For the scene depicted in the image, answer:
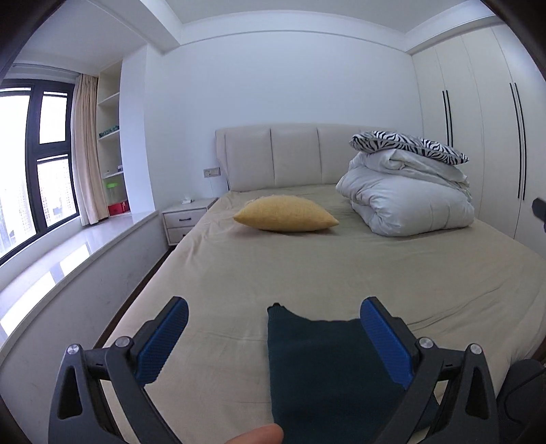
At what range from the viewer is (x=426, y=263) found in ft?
1.744

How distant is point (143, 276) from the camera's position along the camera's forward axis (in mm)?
1439

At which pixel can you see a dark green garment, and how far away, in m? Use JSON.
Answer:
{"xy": [324, 372], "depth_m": 0.267}

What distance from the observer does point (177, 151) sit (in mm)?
2050

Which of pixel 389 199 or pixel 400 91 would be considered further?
pixel 400 91

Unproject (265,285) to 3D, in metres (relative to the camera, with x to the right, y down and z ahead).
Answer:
(-0.023, 0.138, 0.524)

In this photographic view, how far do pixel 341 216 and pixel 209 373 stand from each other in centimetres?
93.6

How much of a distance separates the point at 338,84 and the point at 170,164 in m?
1.989

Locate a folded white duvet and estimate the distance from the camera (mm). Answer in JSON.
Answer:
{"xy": [406, 202], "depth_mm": 665}

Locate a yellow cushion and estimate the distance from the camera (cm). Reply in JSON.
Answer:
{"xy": [287, 213], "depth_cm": 81.2}

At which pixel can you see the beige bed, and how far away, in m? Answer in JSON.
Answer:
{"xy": [307, 266], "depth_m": 0.597}

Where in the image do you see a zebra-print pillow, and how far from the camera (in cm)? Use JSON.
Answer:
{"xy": [410, 145], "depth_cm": 66.6}

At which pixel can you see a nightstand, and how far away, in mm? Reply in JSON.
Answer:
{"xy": [184, 219], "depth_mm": 1825}

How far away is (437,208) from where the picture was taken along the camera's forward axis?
64.9cm

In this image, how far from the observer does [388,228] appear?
2.370 feet

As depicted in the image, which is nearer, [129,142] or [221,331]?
[221,331]

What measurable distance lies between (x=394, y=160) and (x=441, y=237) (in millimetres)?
387

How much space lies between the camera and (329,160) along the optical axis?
1.823 meters

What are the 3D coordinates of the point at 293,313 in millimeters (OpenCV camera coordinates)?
(40, 171, 411)

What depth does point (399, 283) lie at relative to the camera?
18.42 inches

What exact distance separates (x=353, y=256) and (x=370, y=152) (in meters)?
0.509

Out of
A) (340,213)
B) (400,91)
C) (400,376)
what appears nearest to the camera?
(400,376)

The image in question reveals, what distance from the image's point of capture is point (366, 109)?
1.727m
